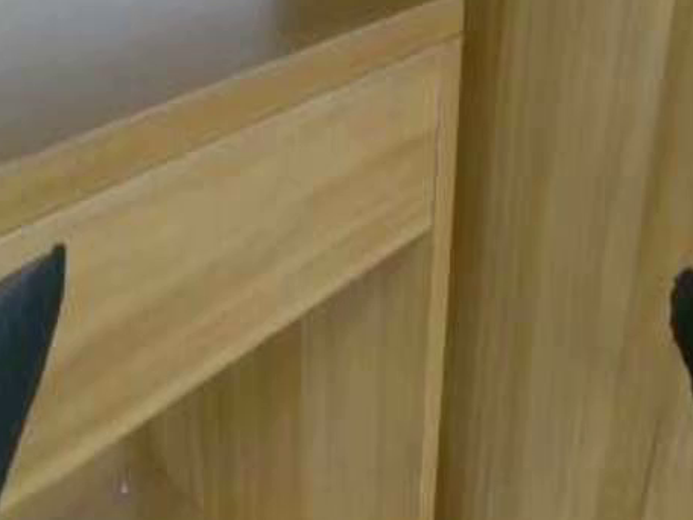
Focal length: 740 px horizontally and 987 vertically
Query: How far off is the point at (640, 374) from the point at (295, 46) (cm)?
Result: I get 25.5 cm.
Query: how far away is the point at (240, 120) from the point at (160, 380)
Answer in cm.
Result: Roughly 7.9 cm in a straight line.
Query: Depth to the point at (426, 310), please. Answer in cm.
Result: 40.1 cm, roughly.
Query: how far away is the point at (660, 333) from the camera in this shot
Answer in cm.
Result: Around 41.6 cm.
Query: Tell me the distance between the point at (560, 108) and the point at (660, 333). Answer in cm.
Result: approx 10.8 cm
